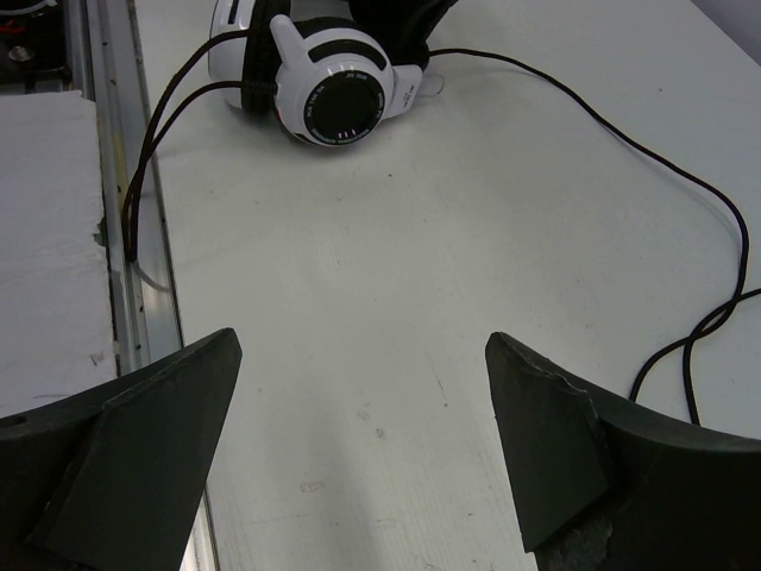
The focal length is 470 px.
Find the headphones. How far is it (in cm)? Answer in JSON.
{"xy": [341, 74], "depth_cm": 33.5}
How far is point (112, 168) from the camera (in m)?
0.375
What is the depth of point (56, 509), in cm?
6.7
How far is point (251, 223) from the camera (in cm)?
36.0
